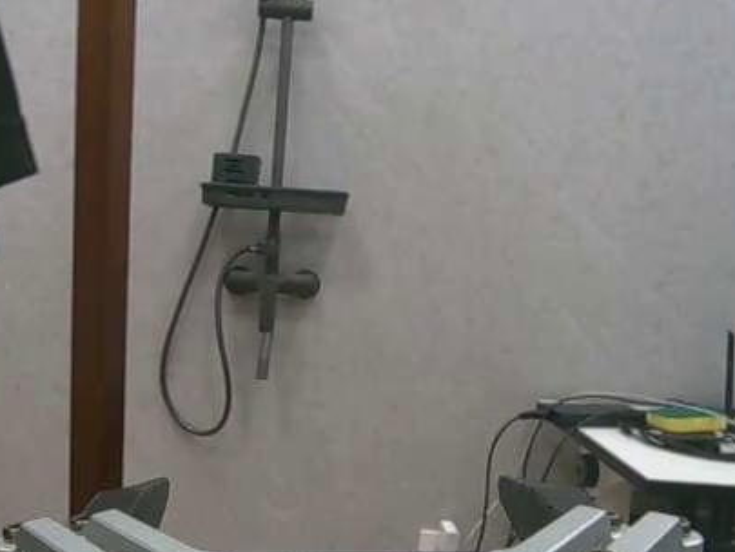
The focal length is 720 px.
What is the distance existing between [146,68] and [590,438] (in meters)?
1.085

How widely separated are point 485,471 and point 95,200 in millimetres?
1145

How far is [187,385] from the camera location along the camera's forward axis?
1.483 metres

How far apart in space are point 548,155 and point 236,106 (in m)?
0.642

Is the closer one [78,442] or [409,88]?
[78,442]

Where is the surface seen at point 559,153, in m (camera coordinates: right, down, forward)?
(0.387, -0.246, 1.522)

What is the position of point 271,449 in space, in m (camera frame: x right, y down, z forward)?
(-0.206, 0.371, 1.505)

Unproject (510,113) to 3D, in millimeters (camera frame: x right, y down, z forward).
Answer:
(286, -326, 1511)

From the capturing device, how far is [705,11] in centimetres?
153.1

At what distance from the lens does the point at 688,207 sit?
60.95 inches

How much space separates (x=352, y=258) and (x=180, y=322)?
38.4cm

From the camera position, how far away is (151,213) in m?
1.463

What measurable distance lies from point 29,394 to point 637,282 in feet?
4.272

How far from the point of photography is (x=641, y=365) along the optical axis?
61.31 inches

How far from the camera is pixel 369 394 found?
151.5 cm

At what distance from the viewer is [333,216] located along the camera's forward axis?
58.76 inches

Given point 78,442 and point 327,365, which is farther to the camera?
point 327,365

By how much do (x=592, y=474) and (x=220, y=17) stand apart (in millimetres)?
1128

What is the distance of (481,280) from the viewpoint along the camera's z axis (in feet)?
4.994

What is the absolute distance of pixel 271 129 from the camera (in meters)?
1.475
